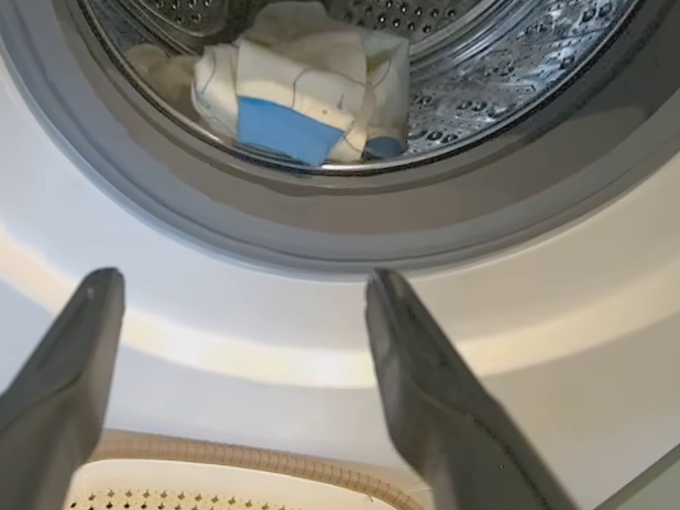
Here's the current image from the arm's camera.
If I'm looking through this camera, how far away is the spot at (x=262, y=291)? No need to be exact. Say it as you would aloud.
thirty-six centimetres
If I'm looking through this camera, how far away is the spot at (x=544, y=404)? No need to be exact. Say it as you would aloud.
forty-two centimetres
If I'm looking through this camera, how far away is the spot at (x=639, y=190)? No need to be exact. Say it as you would aloud.
thirty-three centimetres
If I'm looking through this camera, how far away is the spot at (x=461, y=286)? No need to be exact. Say it as you would aloud.
thirty-seven centimetres
If I'm looking through this camera, how far away is the spot at (x=40, y=260)? No need to be exact. Say it as you would aloud.
thirty-two centimetres
If I'm looking through this camera, how far away is the spot at (x=314, y=79)? No need to be exact. Say it as you would aloud.
thirty-seven centimetres
Could you work out the distance between the spot at (x=262, y=291) and the spot at (x=639, y=190)? No need to be exact. Say it as you would aloud.
twenty centimetres
